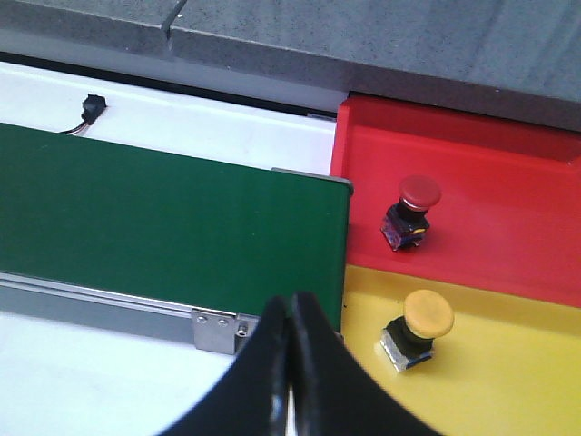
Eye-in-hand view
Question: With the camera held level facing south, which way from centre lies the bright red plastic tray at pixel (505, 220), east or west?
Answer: West.

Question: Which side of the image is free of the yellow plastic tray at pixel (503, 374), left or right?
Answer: Left.

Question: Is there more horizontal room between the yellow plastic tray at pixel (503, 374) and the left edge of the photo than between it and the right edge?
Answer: Yes.

